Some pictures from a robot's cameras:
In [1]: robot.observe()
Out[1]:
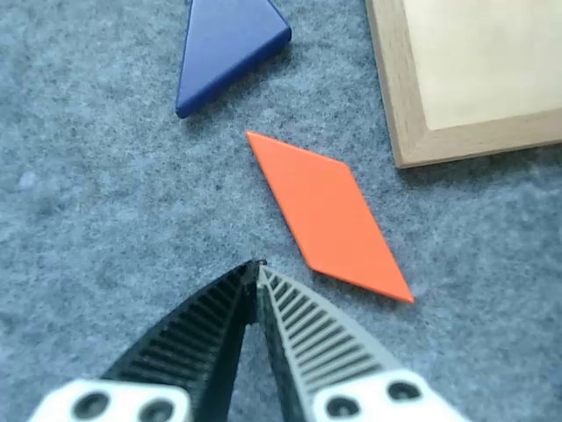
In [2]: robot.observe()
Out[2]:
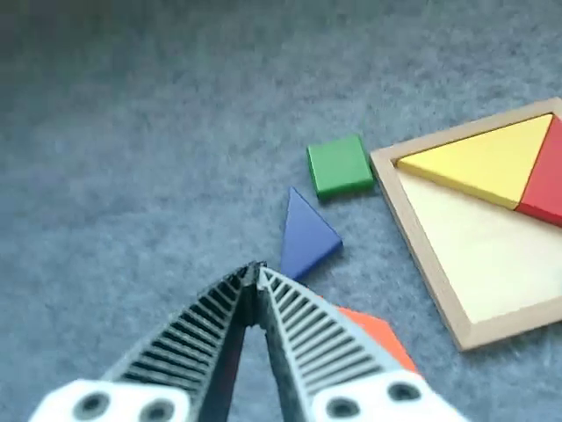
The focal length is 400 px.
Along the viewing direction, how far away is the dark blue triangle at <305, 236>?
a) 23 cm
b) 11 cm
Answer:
a)
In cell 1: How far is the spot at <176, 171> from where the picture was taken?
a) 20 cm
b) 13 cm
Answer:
b)
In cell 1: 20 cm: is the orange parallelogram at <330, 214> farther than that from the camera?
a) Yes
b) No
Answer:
b)
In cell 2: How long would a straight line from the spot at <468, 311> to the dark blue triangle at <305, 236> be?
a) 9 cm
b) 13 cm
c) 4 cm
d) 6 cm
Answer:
a)
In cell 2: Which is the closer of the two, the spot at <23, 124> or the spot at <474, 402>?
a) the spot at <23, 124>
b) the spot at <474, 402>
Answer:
b)
